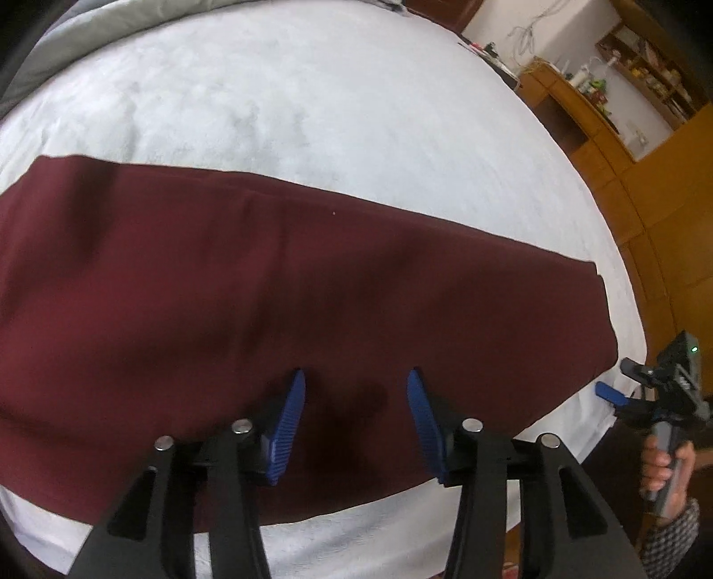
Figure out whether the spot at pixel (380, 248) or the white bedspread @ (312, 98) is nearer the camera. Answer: The spot at pixel (380, 248).
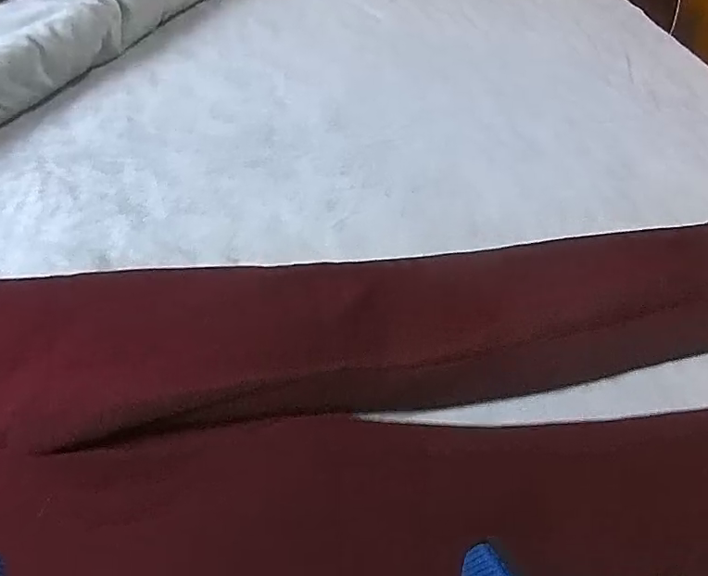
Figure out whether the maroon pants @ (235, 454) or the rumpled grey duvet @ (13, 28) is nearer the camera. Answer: The maroon pants.
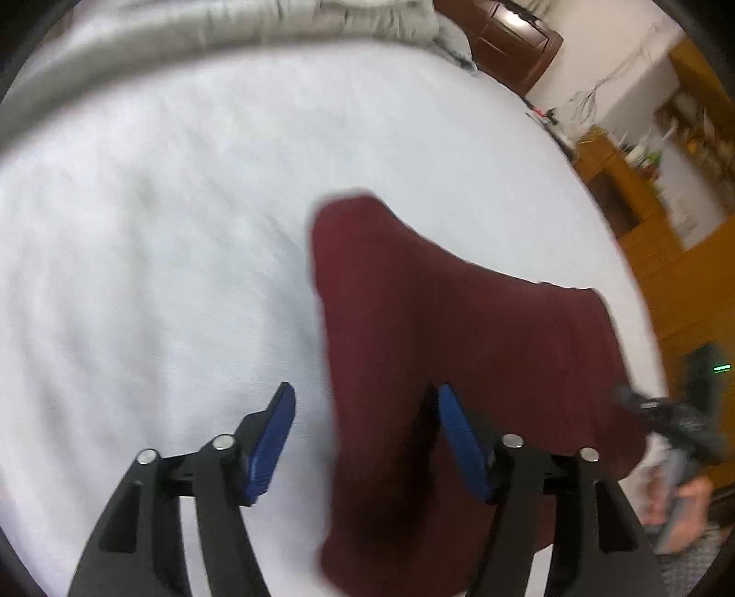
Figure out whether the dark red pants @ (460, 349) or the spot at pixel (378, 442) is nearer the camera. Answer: The spot at pixel (378, 442).
